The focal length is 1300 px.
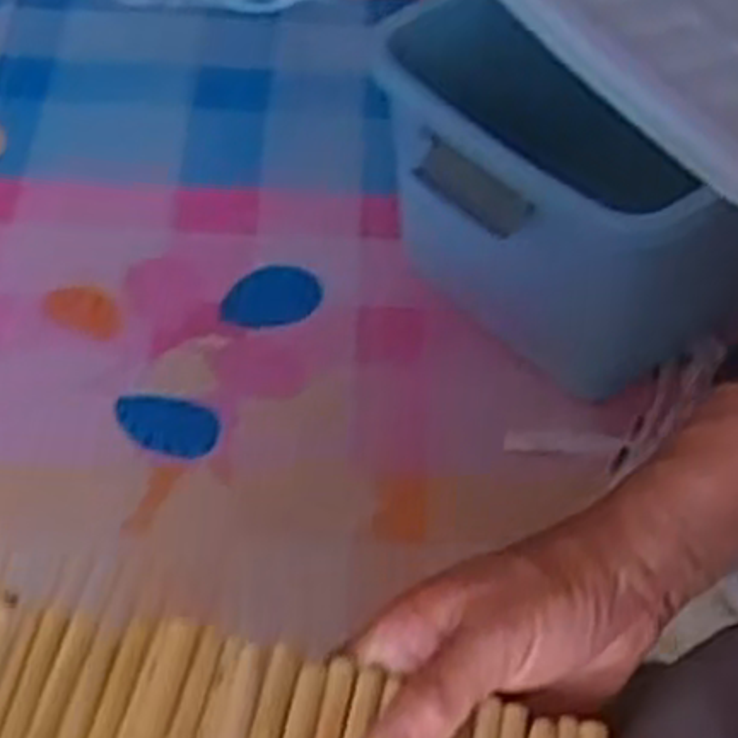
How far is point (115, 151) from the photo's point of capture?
3.893 feet

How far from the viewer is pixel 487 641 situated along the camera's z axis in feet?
1.317

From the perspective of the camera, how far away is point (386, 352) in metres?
1.044

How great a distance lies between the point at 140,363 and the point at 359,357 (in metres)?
0.170

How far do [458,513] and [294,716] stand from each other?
1.742 ft

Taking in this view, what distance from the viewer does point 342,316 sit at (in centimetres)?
106.1

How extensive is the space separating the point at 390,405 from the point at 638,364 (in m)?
0.195

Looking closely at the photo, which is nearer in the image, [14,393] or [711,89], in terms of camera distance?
[711,89]

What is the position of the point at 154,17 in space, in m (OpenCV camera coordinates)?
(-0.206, -0.339, 1.271)

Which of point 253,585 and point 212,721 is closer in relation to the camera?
point 212,721

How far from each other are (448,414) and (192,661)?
1.911ft

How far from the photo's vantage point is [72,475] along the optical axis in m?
0.965

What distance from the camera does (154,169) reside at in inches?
46.80

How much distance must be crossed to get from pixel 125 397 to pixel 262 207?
22.7 cm

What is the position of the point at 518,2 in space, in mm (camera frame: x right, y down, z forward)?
(107, -262, 923)

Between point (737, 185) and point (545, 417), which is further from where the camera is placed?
point (545, 417)

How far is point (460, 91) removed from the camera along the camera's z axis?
2.900 ft

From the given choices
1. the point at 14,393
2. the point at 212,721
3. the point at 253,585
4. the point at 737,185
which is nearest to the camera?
the point at 212,721

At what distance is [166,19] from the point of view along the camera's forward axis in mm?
1270

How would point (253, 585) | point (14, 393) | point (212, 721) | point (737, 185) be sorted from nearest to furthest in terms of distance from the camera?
point (212, 721)
point (737, 185)
point (253, 585)
point (14, 393)

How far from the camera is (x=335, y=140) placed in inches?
47.71

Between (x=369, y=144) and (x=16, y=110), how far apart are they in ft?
1.036

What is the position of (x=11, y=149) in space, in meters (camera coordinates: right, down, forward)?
(-0.314, -0.193, 1.167)
